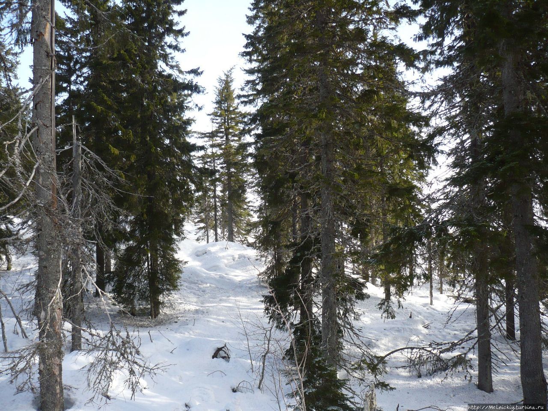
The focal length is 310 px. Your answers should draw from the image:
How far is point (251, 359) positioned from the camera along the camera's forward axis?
967 centimetres

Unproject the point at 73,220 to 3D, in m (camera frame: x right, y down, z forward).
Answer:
(-3.87, 0.29, 5.96)

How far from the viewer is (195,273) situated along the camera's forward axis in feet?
71.4

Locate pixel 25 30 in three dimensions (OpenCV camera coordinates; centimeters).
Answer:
(-439, -310, 544)

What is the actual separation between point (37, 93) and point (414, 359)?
36.5ft

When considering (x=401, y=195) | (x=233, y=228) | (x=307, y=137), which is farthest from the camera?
(x=233, y=228)

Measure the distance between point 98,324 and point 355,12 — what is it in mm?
14192

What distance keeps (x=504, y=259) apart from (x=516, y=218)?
87 cm

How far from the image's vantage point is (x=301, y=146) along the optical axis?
10422 millimetres

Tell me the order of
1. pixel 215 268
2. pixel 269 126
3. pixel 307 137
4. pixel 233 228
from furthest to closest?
pixel 233 228, pixel 215 268, pixel 269 126, pixel 307 137

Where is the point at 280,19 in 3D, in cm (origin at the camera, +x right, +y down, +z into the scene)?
(20, -572, 948)

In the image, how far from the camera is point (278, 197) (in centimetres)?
1194

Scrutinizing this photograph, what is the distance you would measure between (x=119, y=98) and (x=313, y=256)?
11.4 m

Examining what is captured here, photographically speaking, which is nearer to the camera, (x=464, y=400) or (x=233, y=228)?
(x=464, y=400)

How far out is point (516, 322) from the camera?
61.1 ft

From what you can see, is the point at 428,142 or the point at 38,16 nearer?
the point at 38,16

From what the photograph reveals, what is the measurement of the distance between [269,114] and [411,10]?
190 inches

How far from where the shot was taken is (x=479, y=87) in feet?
26.3

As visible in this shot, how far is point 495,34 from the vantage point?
17.3 ft

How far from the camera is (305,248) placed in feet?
33.8

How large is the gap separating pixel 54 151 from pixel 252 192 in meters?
9.73

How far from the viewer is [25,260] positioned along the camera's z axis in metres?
20.0

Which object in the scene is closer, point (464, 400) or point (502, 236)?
point (502, 236)
